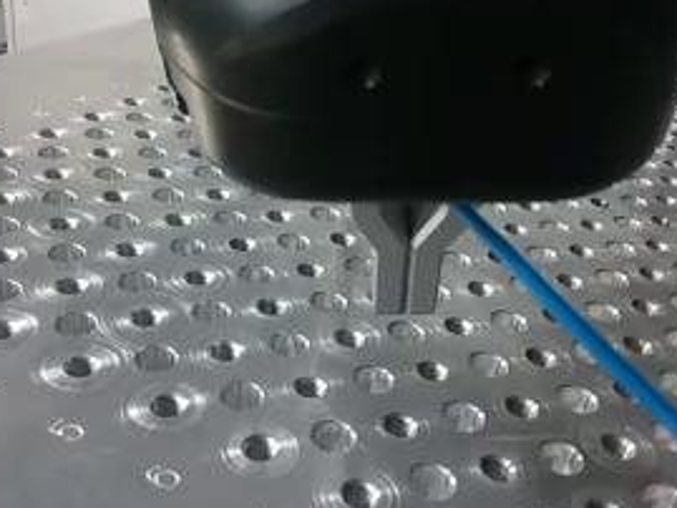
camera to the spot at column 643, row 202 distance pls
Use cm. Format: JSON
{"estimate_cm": 26.5}
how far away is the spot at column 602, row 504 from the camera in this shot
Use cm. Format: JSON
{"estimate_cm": 14.0}
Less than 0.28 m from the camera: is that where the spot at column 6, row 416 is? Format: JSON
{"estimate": true}
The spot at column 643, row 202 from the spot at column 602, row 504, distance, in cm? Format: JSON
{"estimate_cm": 15.2}
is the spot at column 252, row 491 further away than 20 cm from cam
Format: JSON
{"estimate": false}
